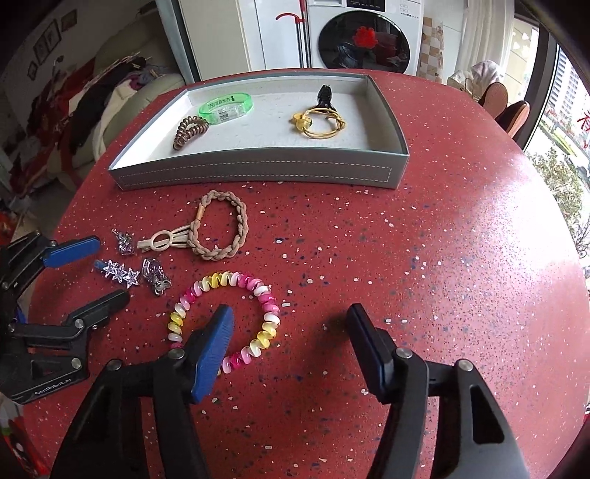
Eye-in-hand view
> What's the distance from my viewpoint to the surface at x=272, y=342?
approximately 120 mm
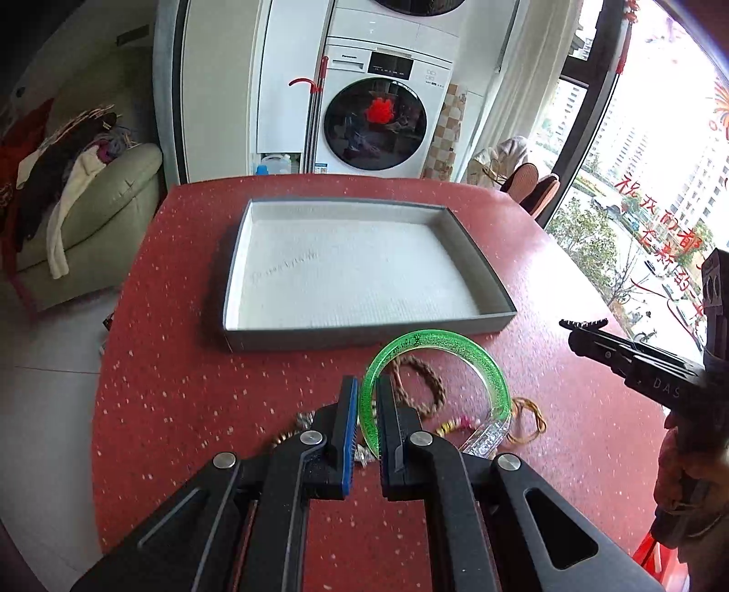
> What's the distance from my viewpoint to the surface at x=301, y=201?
approximately 343 mm
